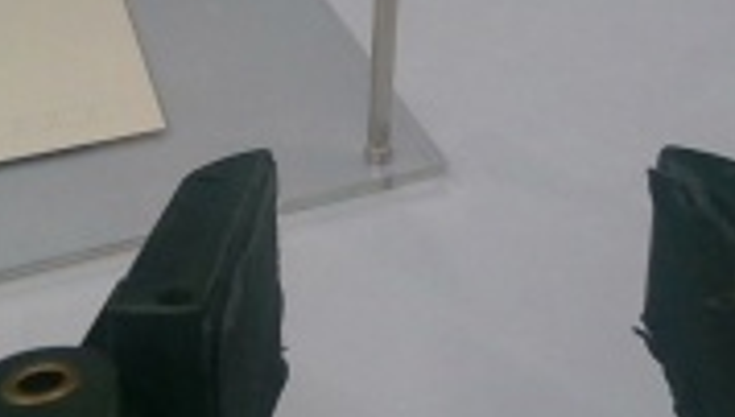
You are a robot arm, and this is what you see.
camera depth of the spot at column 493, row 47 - 30 cm
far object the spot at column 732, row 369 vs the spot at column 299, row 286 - the spot at column 299, row 286
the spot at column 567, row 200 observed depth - 25 cm
